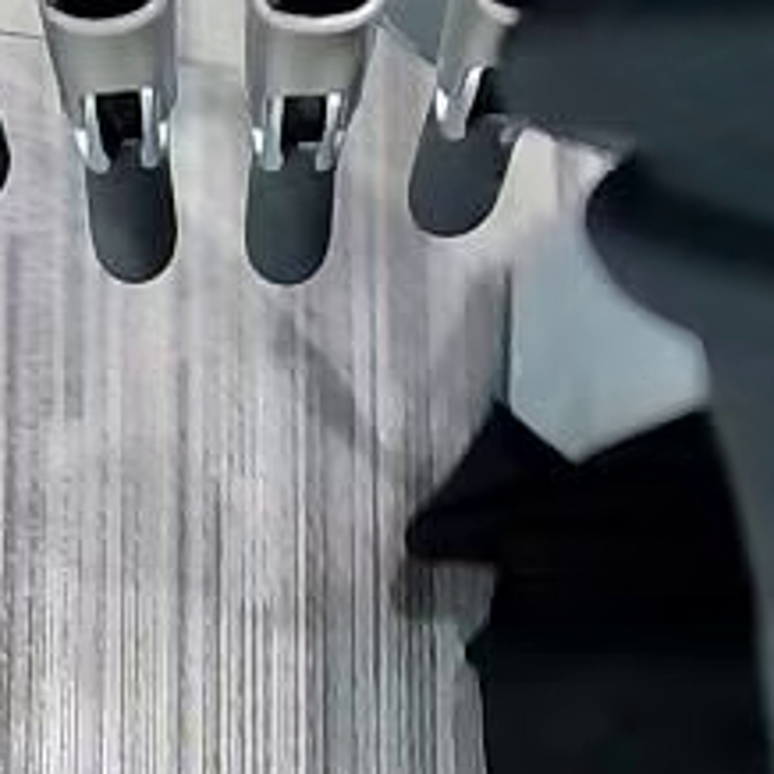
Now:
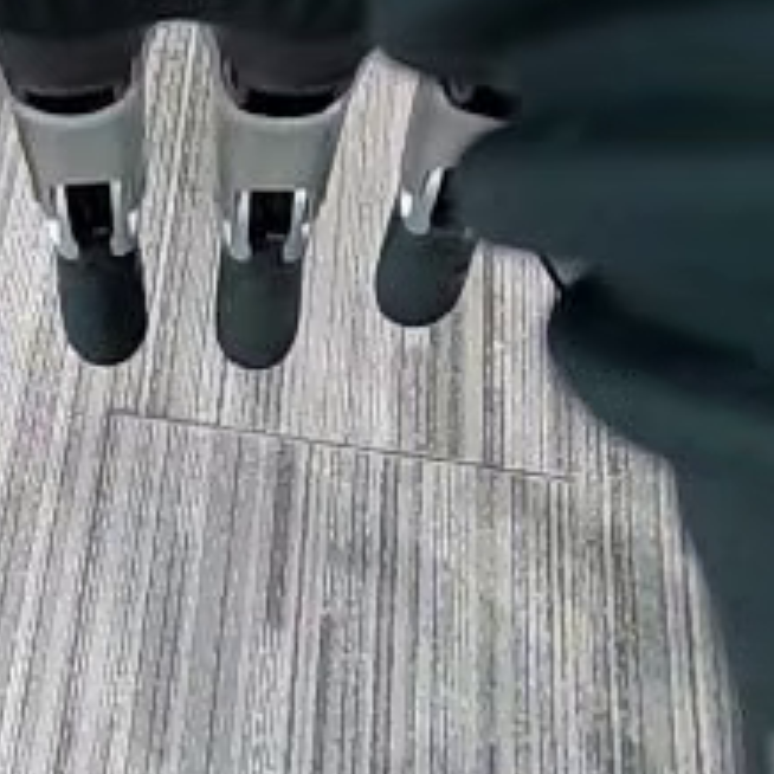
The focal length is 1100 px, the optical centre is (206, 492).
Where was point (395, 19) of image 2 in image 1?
on the gripper
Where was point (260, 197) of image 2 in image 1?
on the gripper
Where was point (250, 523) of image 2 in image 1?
out of view
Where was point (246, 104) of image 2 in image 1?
on the gripper
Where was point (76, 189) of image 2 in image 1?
on the gripper
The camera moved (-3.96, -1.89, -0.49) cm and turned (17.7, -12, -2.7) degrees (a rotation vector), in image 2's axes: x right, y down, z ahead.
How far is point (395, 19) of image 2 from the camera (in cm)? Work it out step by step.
Match in image 1: it moves with the camera, so can't triangulate
Estimated depth ≈ 6.7 cm
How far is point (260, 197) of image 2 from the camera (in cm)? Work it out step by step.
Match in image 1: it moves with the camera, so can't triangulate
Estimated depth ≈ 14.5 cm
